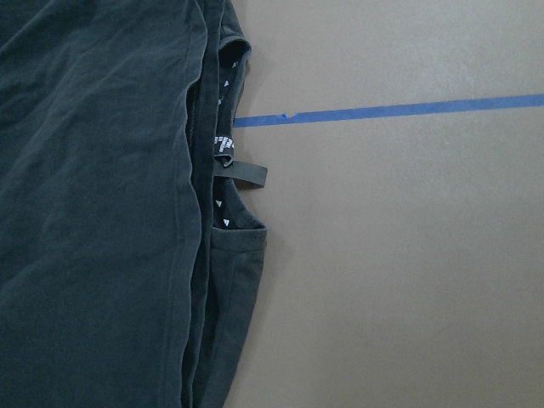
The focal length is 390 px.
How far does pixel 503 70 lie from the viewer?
302 mm

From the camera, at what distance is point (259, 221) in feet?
0.95

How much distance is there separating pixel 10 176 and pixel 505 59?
17.10 inches

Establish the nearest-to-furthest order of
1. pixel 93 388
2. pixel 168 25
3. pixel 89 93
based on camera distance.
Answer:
pixel 93 388 → pixel 89 93 → pixel 168 25

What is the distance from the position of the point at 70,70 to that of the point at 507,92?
0.40 metres

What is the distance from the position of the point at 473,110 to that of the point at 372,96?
75mm

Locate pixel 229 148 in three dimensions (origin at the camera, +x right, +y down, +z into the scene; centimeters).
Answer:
(-3.4, -4.3, 31.3)

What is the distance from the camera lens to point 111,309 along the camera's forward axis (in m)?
0.29

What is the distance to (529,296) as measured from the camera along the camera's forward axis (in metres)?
0.24

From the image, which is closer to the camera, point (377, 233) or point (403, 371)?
point (403, 371)

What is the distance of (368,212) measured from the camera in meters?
0.28

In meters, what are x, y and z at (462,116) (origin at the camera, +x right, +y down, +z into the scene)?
(0.142, -0.065, 0.294)

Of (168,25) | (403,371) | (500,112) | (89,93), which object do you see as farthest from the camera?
(168,25)

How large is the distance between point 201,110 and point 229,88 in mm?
35

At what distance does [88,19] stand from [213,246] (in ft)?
0.99

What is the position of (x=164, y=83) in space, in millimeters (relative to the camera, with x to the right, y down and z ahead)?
(-99, -108, 357)

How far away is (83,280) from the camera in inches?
11.82

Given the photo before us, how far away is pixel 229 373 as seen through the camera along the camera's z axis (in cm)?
25.7

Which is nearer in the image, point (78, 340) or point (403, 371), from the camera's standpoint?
point (403, 371)

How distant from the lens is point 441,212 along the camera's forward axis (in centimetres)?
27.0

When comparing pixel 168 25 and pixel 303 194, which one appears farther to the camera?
pixel 168 25

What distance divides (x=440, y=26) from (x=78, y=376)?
389 millimetres

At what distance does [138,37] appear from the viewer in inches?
15.61
